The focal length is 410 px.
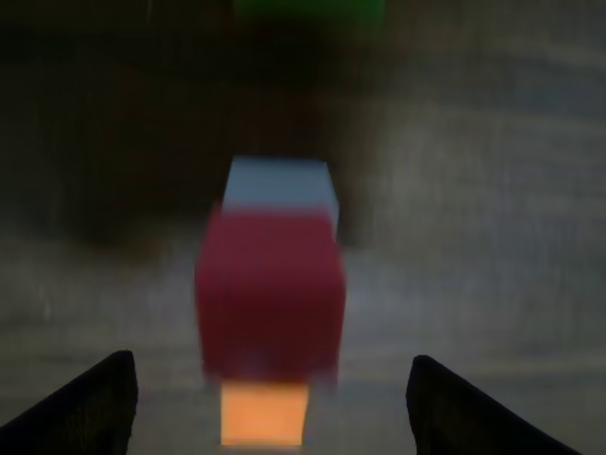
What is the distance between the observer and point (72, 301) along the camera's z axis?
0.130 m

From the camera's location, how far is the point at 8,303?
129 millimetres

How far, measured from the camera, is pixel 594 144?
0.118 m

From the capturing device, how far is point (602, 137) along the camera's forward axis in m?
0.117

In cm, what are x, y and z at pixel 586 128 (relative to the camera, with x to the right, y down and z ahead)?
(7.5, -2.6, 11.5)

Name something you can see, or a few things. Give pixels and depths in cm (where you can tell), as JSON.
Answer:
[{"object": "red cube", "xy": [274, 297]}, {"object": "pale blue cube", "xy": [278, 183], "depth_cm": 9.6}]

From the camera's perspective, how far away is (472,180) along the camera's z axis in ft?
0.394

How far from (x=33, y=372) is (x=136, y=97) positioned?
11.4 cm

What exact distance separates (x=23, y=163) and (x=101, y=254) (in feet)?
0.112

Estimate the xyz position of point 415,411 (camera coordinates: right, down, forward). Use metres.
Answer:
(0.024, 0.040, 0.091)

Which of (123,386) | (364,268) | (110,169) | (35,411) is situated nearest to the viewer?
(35,411)

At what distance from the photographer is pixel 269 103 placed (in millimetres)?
105

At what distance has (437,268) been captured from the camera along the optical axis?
0.134 meters

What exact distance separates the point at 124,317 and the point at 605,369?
17.6cm

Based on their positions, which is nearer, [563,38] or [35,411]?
[35,411]

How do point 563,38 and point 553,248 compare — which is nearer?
point 563,38

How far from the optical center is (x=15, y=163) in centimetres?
10.7
